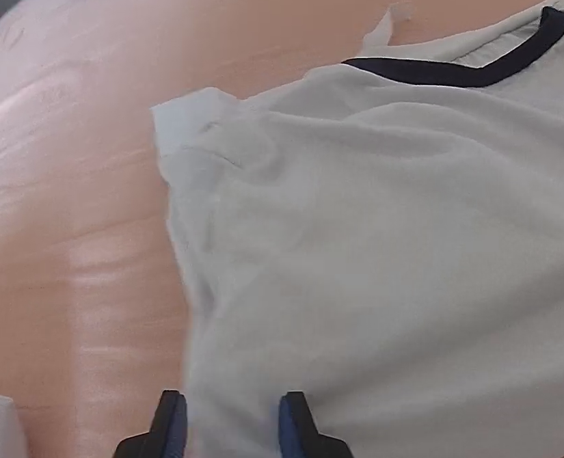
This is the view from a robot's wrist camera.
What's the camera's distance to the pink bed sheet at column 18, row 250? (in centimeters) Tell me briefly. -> Depth: 27.3 cm.
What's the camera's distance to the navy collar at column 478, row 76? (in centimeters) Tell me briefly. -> Depth: 20.7 cm.
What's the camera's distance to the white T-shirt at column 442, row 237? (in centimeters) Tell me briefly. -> Depth: 15.2 cm.
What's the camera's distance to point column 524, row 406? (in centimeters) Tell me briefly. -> Depth: 11.9 cm.
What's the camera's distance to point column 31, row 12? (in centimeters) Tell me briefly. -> Depth: 75.1 cm.
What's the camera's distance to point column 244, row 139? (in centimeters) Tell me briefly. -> Depth: 19.8 cm.
